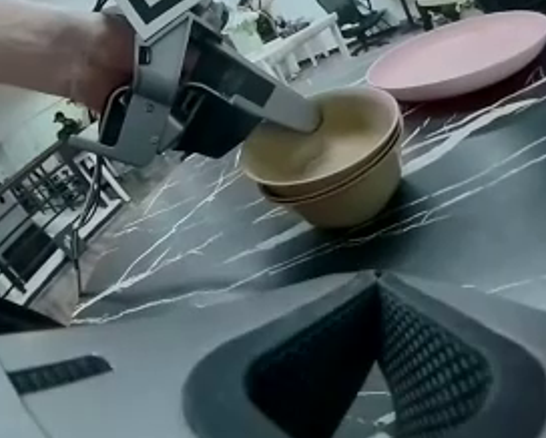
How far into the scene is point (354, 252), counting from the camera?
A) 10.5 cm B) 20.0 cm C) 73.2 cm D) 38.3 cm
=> B)
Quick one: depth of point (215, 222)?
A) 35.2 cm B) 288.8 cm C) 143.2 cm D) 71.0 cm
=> A)
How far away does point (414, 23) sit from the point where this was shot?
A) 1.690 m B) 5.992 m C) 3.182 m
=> C)
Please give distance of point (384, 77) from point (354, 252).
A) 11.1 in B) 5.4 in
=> A)
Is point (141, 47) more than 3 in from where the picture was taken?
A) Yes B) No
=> A)
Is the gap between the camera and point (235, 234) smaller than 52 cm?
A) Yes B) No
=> A)
